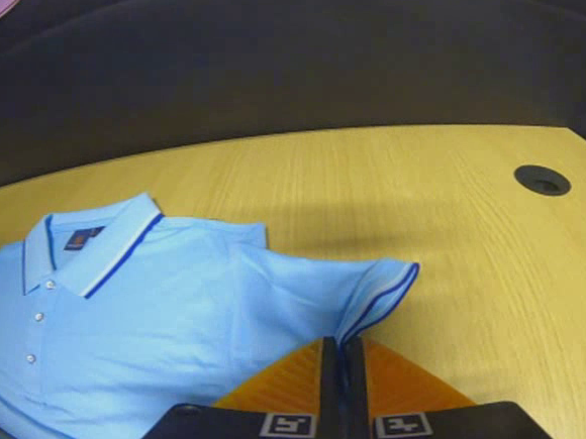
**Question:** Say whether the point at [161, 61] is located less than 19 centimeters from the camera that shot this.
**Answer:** no

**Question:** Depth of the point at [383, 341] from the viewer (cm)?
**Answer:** Close to 15 centimeters.

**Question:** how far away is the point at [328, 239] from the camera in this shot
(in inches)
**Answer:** Close to 9 inches.

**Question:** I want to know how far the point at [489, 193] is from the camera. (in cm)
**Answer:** That's 23 centimeters.

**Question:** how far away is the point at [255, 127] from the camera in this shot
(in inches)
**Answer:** 14 inches or so.

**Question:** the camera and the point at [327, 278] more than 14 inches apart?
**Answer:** no

